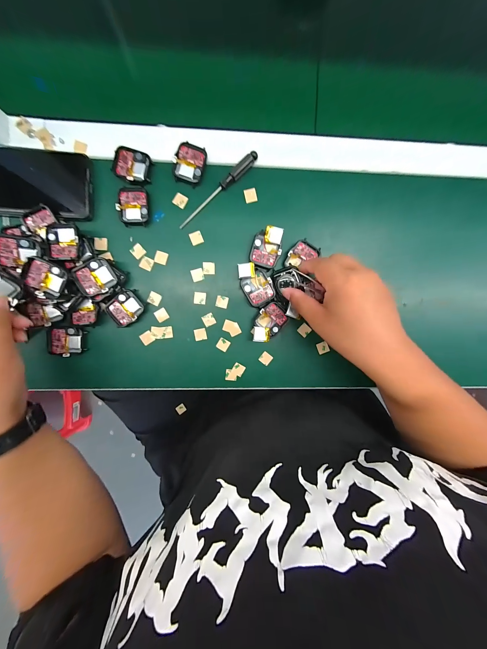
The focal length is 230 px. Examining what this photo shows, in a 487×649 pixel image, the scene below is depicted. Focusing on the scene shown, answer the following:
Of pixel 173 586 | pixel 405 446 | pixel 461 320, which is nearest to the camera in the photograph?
pixel 173 586

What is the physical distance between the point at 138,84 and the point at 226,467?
0.90 m

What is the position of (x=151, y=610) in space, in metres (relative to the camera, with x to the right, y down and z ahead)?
(-0.066, 0.203, 0.168)

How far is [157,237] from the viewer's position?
0.30 metres

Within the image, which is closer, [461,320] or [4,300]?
[4,300]

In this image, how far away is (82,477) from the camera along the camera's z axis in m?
0.28

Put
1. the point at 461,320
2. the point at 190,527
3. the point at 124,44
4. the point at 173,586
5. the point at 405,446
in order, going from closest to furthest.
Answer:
the point at 173,586 < the point at 190,527 < the point at 405,446 < the point at 461,320 < the point at 124,44

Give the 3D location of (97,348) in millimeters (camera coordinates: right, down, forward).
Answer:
(-194, 30, 303)

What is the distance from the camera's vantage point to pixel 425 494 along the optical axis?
194mm

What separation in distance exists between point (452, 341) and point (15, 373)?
0.65 metres

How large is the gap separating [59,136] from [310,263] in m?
0.35

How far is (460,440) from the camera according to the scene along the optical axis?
23.4 centimetres

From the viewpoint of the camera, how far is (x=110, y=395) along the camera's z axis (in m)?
0.41

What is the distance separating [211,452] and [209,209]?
310 mm

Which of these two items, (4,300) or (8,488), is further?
(4,300)

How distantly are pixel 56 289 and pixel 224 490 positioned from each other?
28.3cm

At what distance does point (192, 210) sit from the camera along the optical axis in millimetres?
299

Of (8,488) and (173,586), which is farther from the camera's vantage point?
(8,488)

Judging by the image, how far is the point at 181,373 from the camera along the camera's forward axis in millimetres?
317

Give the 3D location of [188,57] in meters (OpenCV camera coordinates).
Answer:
(-0.151, -0.734, 0.612)

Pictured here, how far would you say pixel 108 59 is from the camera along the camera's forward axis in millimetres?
530

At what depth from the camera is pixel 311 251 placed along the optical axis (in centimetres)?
30.3

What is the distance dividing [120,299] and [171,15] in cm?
77.3
